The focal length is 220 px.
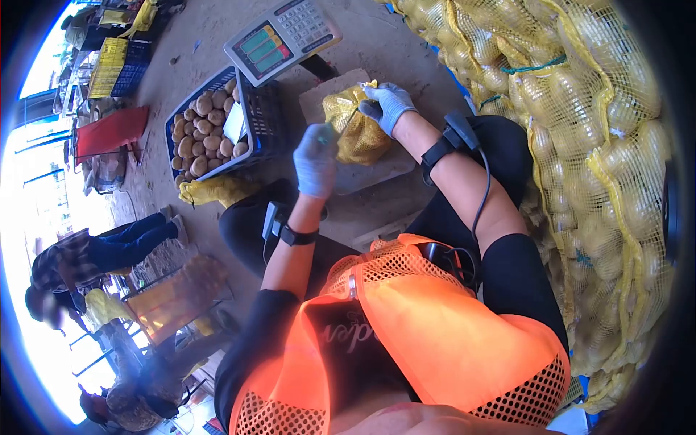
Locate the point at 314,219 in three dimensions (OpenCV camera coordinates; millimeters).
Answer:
(-46, 16, 384)

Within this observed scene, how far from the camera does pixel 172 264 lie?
4.697 ft

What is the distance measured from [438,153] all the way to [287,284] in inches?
12.89

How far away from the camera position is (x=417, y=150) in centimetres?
32.4

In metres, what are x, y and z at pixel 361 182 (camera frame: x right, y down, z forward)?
(0.068, -0.092, 0.734)

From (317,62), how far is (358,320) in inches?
25.17

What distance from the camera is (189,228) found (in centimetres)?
123.9

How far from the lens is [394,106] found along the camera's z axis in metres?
0.317

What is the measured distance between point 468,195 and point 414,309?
183 millimetres

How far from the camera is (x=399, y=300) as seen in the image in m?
0.223

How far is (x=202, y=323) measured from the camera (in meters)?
1.342

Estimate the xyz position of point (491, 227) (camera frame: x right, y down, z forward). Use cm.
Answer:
(21.7, 2.4, 26.7)

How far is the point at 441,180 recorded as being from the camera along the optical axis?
0.313 metres

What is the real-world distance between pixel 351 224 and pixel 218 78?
77.4 centimetres

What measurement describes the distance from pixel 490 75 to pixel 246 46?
1.730ft

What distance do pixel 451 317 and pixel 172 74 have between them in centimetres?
185.7

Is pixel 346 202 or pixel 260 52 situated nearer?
pixel 260 52

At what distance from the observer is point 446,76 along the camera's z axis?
0.620 metres

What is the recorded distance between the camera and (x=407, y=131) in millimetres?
322
